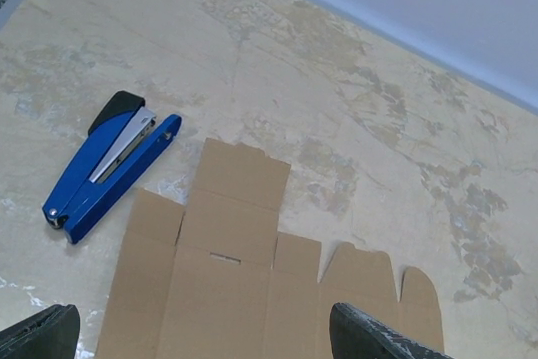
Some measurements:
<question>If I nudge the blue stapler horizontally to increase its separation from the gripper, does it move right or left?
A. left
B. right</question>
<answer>A</answer>
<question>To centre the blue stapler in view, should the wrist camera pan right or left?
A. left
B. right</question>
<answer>A</answer>
